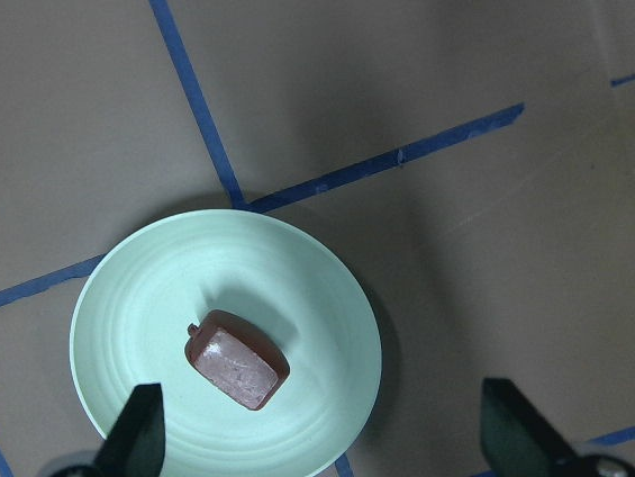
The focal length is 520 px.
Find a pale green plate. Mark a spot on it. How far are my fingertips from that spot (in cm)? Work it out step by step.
Where the fingertips would meet: at (318, 396), depth: about 16.0 cm
Pale green plate: at (244, 263), depth: about 33.9 cm
Ahead = object depth - fingertip depth = 33.9 - 16.0 = 17.9 cm
Right of the fingertips: about -3.5 cm
Down from the fingertips: about -2.2 cm
Distance = sqrt(ahead^2 + right^2 + down^2) = sqrt(17.9^2 + (-3.5)^2 + (-2.2)^2) = 18.4 cm
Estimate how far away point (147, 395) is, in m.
0.137
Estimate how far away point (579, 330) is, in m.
0.344
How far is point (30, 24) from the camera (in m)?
0.320
